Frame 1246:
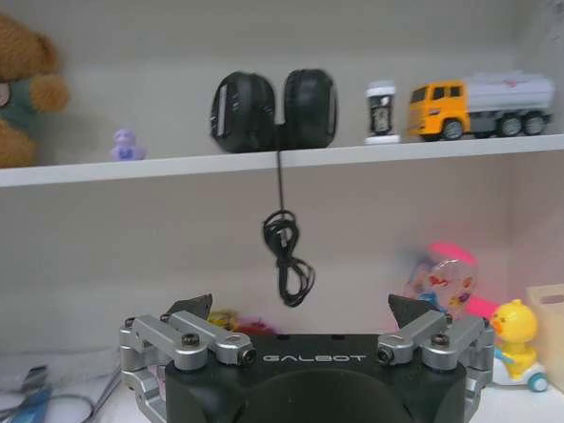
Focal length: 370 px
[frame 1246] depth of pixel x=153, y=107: 24.5 inches
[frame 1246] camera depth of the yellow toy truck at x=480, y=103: 21.7 inches
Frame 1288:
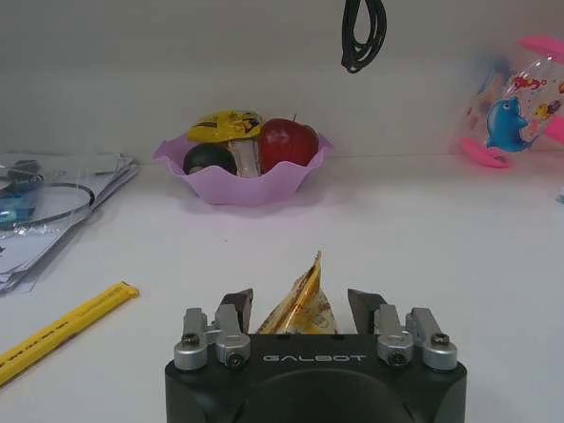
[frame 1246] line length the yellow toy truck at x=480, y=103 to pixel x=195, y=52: 17.9 inches
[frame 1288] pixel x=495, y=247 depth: 13.9 inches
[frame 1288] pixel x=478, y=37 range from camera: 20.8 inches
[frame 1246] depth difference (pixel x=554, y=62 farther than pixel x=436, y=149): 5.9 inches
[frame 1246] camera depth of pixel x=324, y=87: 17.3 inches
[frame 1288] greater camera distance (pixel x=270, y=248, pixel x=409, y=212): pixel x=409, y=212
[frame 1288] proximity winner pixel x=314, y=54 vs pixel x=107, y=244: pixel x=107, y=244
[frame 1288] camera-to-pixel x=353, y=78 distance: 21.4 inches
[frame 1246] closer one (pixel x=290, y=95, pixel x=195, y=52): pixel x=290, y=95
